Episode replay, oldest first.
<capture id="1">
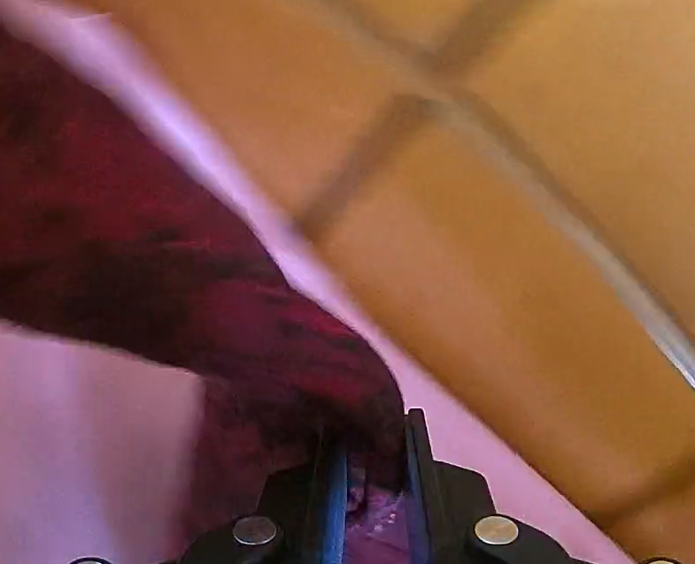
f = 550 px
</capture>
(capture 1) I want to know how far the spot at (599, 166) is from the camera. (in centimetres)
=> 34.2cm
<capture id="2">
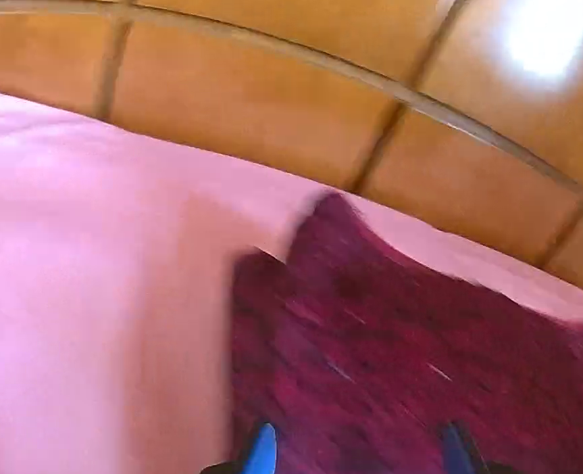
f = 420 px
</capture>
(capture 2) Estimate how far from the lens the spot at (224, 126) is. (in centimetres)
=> 49.6cm
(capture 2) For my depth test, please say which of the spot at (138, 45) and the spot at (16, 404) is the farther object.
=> the spot at (138, 45)
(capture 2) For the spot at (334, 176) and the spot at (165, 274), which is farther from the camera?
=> the spot at (334, 176)
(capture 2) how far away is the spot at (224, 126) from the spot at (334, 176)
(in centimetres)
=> 15.5cm
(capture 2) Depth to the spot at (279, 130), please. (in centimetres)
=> 50.2cm
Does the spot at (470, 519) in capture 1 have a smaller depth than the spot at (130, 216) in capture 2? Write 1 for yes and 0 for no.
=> 1
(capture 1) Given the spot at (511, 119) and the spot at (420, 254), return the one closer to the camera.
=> the spot at (511, 119)
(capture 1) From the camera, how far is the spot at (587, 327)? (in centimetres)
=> 38.5cm
